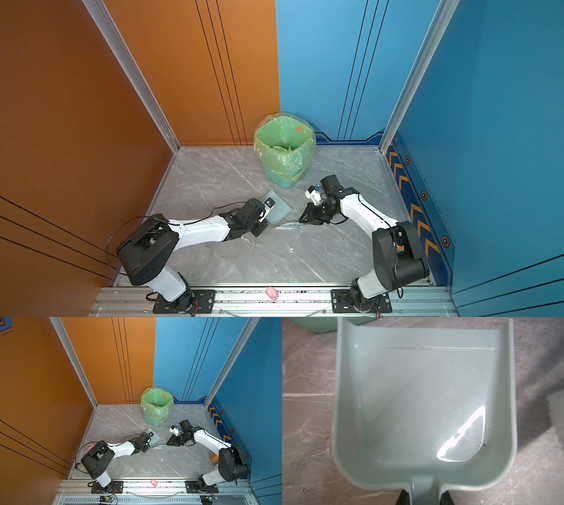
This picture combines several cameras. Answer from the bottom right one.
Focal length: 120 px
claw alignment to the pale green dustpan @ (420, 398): 0.3 cm to the left and 5.7 cm up
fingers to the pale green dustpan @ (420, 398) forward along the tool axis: 3.7 cm
